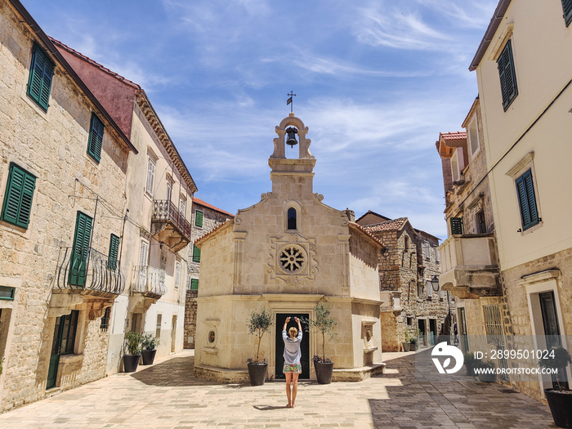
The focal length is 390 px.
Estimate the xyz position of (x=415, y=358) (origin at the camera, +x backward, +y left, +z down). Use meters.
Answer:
(-21.84, -7.18, 7.98)

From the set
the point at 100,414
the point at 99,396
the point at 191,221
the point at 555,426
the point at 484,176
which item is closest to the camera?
the point at 555,426

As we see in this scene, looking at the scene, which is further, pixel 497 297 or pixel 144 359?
pixel 144 359

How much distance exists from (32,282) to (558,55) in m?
13.1

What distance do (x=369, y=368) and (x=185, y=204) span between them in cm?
1603

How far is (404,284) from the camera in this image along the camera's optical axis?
29.0 metres

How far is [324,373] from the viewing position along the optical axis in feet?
42.4

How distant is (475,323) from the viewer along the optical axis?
14.7m

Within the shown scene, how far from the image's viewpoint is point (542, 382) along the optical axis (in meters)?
9.73

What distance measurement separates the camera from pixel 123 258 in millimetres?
15352

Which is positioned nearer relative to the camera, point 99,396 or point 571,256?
point 571,256

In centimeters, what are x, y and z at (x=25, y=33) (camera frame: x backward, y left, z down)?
(-928, 613, -428)

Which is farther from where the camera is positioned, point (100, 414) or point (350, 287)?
point (350, 287)

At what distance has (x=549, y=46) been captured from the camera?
8.88 metres

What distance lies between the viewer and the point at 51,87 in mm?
10336

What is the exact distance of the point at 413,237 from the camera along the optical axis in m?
32.2

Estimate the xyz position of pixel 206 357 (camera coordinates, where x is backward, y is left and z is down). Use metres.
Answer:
(-14.88, 3.01, 5.40)

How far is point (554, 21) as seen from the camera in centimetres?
869

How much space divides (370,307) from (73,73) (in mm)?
12920

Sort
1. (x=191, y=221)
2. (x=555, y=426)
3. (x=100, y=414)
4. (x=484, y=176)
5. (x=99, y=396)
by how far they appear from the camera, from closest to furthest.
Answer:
(x=555, y=426) → (x=100, y=414) → (x=99, y=396) → (x=484, y=176) → (x=191, y=221)

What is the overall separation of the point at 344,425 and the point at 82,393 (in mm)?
7896

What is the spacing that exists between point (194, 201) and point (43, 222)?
21566 millimetres

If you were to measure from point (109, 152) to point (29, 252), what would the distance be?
218 inches
